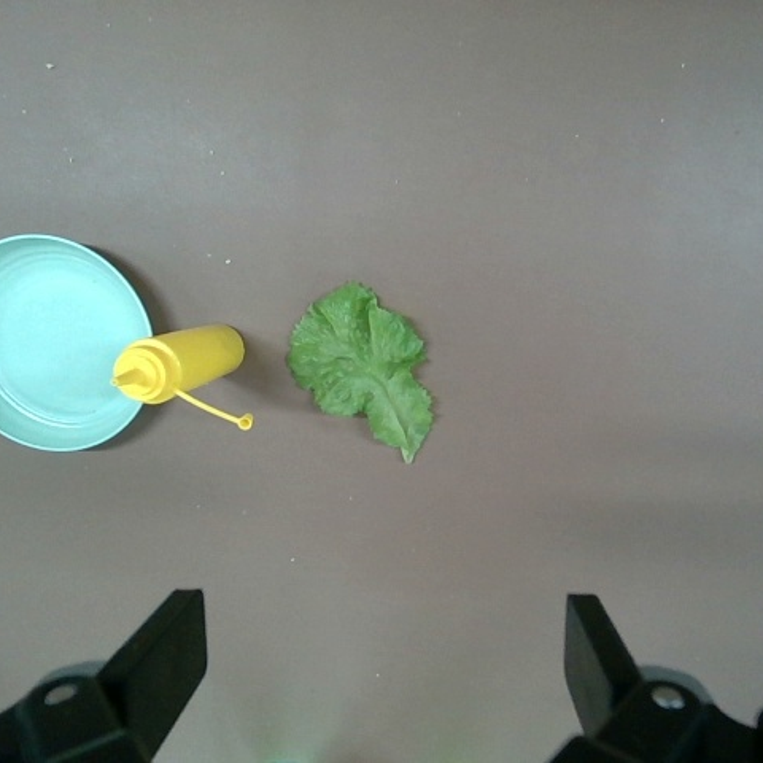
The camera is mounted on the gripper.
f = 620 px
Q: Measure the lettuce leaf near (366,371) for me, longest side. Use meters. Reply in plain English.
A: In real life, the lettuce leaf near (366,371) is about 0.155 meters long.
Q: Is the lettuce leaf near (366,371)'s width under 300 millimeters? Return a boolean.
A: true
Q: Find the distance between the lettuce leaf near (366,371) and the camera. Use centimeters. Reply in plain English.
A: From where the picture was taken, the lettuce leaf near (366,371) is about 55.8 centimeters away.
